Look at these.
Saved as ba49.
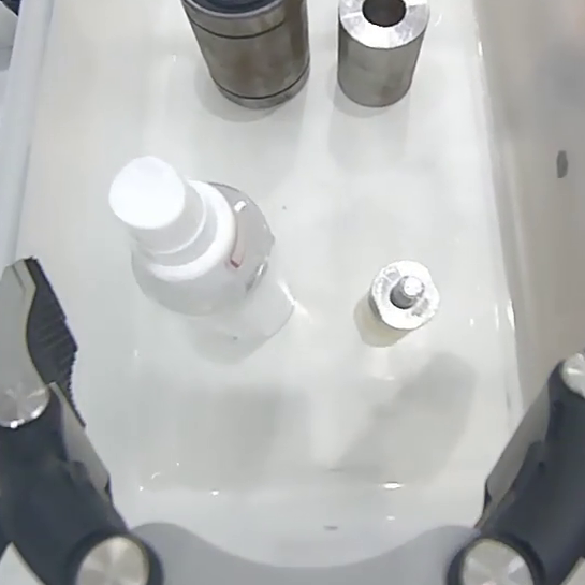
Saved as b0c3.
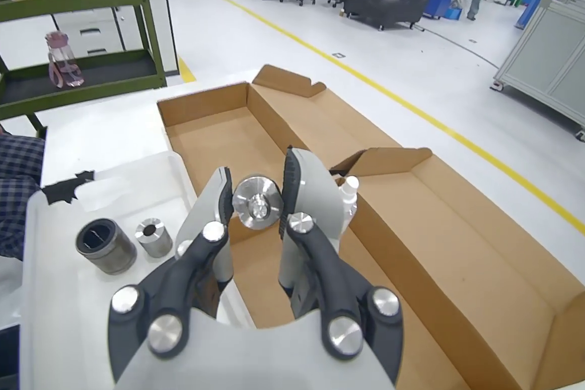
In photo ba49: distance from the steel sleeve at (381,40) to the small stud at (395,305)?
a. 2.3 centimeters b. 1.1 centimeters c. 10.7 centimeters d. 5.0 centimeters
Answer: c
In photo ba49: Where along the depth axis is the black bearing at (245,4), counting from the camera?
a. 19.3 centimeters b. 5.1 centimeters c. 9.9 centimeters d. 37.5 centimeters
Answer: a
